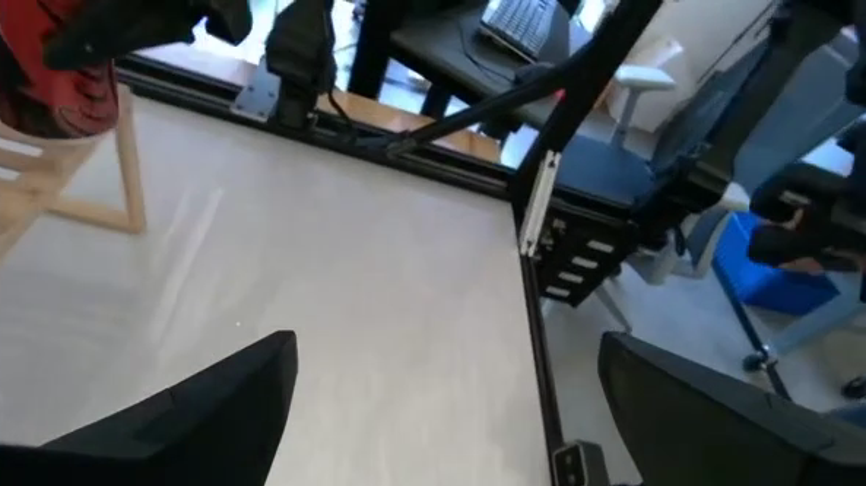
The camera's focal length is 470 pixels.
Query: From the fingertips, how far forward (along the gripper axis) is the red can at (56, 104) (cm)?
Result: 19.2 cm more.
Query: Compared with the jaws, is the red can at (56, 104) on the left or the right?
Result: For the red can at (56, 104), it's left.
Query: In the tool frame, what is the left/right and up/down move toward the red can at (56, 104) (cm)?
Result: It's 21.3 cm left and 5.2 cm up.
